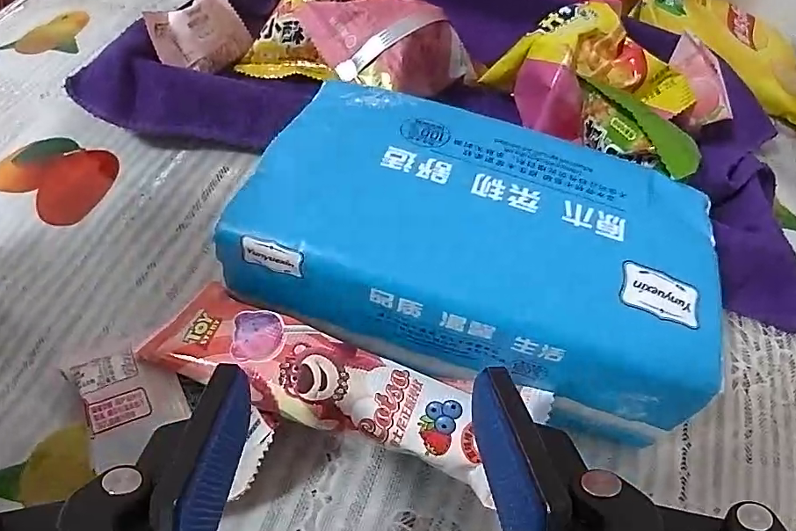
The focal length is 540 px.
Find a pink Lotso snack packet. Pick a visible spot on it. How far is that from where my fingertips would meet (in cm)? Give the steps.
Where the fingertips would meet: at (366, 390), depth ≈ 12.9 cm
Pink Lotso snack packet: at (351, 390), depth ≈ 14.4 cm
Ahead = object depth − fingertip depth = 14.4 − 12.9 = 1.5 cm
Right of the fingertips ≈ -0.4 cm
Down from the fingertips ≈ 0.4 cm
Distance = √(ahead² + right² + down²) = √(1.5² + (-0.4)² + 0.4²) = 1.6 cm
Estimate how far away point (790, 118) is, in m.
0.313
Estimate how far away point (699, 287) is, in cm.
14.0
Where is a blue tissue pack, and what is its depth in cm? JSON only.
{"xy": [483, 258], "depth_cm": 14.4}
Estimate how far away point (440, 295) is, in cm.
13.9
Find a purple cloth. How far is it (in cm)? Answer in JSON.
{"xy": [141, 91], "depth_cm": 24.0}
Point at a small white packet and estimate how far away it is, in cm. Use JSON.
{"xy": [114, 395], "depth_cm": 14.8}
